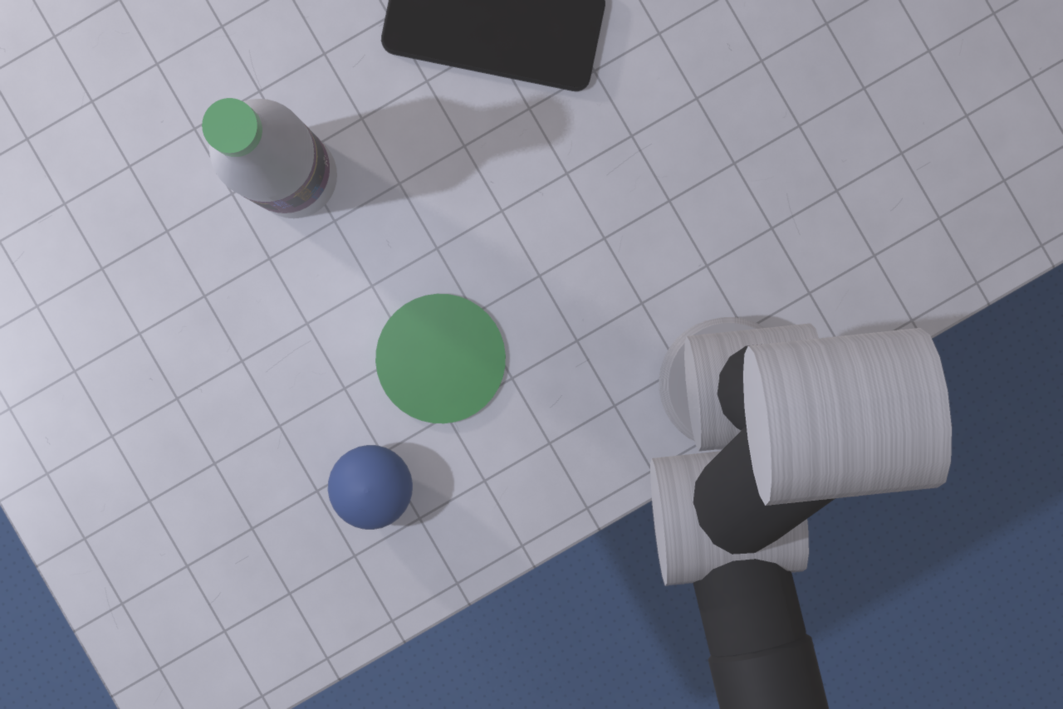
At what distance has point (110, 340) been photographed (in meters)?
1.087

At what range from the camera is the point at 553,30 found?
3.540 feet

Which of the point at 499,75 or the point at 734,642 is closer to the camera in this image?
the point at 734,642

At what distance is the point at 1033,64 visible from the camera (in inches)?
42.80

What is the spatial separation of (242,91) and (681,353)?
351mm

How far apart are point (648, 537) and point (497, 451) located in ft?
2.832

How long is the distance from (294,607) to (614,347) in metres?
0.284

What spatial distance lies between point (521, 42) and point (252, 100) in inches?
8.62

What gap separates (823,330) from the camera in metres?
1.087

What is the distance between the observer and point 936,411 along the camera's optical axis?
0.640 metres

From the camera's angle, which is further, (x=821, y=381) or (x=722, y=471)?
(x=722, y=471)

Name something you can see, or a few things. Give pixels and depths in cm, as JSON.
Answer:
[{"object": "coaster", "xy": [440, 358], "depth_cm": 108.3}]

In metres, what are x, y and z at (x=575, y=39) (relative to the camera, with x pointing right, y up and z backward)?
(0.030, 0.216, -1.079)

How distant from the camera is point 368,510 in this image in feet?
3.388

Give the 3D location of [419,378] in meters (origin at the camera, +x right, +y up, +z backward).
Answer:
(-0.077, -0.017, -1.083)

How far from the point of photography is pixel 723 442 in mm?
918

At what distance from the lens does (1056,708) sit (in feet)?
6.294
